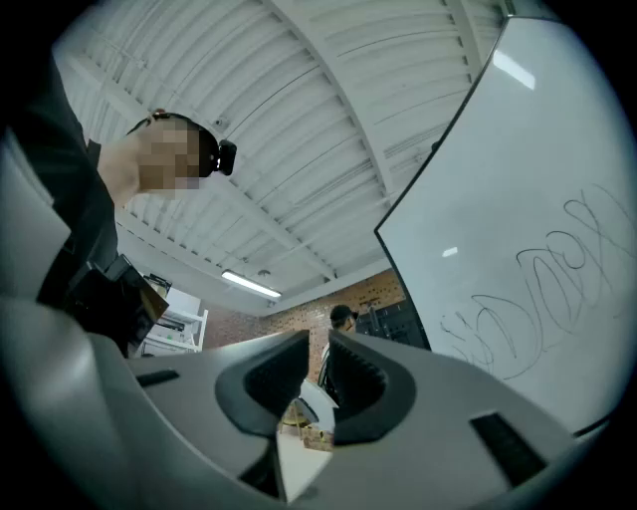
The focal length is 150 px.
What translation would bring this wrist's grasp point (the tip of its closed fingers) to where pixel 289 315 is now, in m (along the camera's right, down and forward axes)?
(-0.604, 1.374, 3.202)

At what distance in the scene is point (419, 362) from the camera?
0.178 ft

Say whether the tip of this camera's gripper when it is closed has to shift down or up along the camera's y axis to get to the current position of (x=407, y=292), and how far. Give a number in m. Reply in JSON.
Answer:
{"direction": "down", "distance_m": 0.081}

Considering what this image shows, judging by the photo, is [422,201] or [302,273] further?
[302,273]

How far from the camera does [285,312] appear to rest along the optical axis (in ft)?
11.195

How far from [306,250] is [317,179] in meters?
1.185

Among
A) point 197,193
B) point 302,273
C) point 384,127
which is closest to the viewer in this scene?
point 384,127

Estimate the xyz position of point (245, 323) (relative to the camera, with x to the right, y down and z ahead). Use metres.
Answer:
(-2.077, 2.059, 3.983)

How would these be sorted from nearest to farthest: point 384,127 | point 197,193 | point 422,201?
point 422,201
point 384,127
point 197,193

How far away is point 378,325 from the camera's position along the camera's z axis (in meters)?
1.566

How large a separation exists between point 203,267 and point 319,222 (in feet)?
7.286

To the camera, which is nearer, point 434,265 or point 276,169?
point 434,265

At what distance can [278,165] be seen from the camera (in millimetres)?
1469

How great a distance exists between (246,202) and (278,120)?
3.165ft

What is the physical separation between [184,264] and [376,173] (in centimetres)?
348.2

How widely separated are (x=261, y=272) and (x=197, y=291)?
1494 millimetres

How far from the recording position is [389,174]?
4.905 ft

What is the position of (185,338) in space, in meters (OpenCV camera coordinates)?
(-2.116, 1.377, 1.793)

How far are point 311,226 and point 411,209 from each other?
1.771m

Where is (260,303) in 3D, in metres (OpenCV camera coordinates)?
(-1.423, 1.278, 3.638)

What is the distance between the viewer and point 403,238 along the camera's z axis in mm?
515

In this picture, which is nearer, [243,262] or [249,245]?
[249,245]

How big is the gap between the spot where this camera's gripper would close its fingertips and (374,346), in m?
0.051

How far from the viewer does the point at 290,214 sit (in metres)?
1.986

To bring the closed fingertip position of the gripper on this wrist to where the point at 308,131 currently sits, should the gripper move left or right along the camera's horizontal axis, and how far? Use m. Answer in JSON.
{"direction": "left", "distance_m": 0.067}

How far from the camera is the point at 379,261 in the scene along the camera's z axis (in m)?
2.754

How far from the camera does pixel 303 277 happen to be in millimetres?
3281
